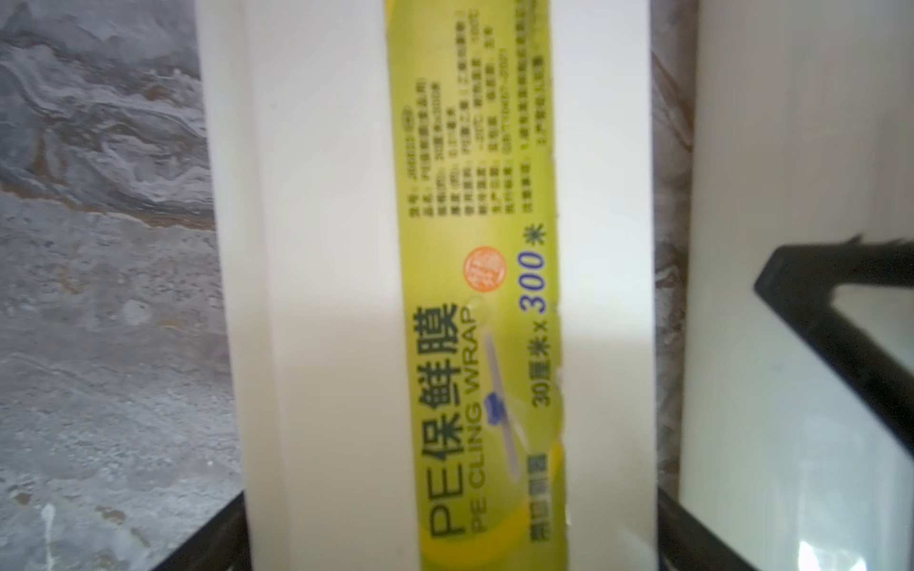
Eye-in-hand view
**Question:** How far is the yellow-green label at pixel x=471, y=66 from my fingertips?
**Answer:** 9.7 centimeters

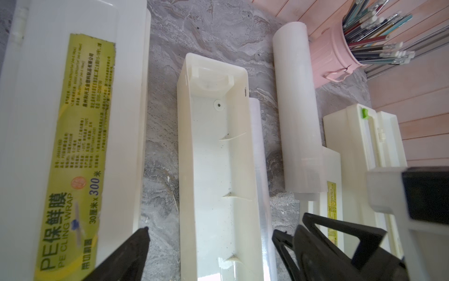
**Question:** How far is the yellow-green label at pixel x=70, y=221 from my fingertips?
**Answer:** 9.8 centimeters

